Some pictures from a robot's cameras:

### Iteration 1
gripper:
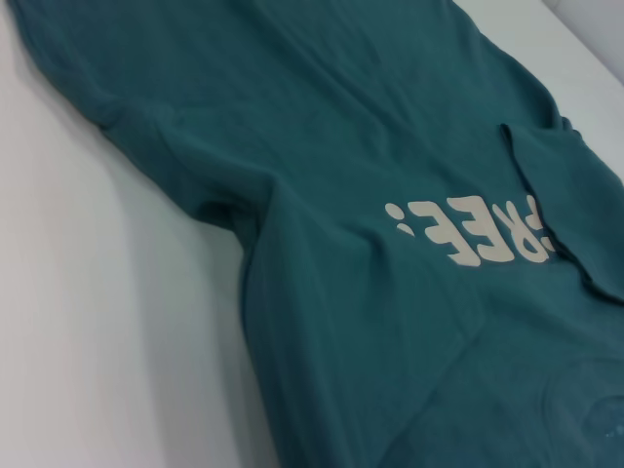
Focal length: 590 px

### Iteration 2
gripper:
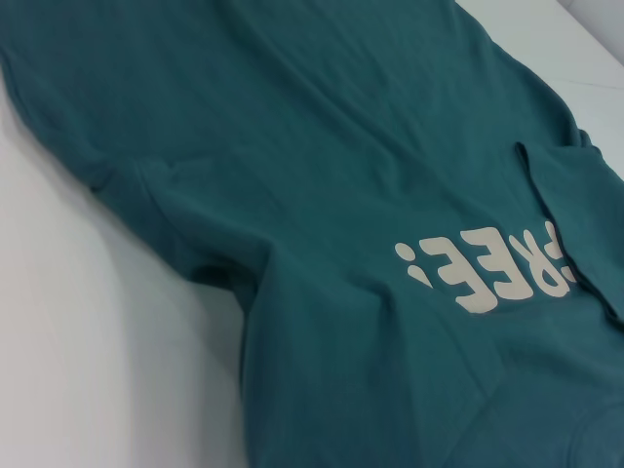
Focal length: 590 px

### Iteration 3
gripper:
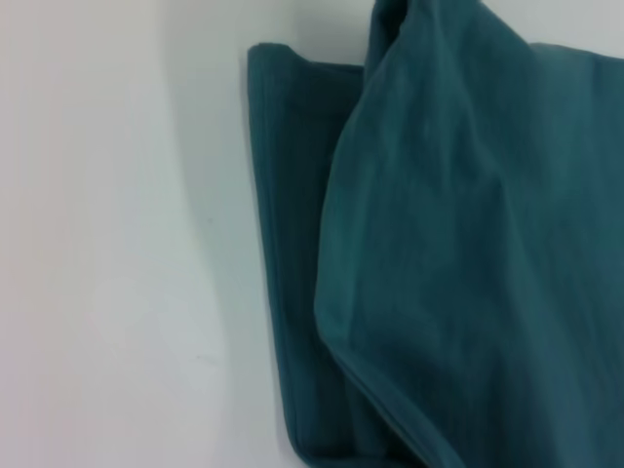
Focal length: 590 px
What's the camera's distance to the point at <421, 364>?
19.9 cm

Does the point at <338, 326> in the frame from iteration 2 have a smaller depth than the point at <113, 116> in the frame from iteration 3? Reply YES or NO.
NO

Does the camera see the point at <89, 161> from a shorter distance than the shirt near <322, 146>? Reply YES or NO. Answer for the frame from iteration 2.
YES

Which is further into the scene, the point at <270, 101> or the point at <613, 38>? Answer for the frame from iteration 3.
The point at <613, 38>

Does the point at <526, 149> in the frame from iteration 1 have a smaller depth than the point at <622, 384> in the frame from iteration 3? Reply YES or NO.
NO

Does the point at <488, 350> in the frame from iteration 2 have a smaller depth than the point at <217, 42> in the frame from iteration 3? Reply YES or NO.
NO

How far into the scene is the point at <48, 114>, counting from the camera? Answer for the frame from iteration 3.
19.8 cm

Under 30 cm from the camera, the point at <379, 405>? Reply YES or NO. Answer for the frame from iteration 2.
YES

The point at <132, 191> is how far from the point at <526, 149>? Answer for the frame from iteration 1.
36.4 cm

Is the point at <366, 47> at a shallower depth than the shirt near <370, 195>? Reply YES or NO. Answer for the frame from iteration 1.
NO

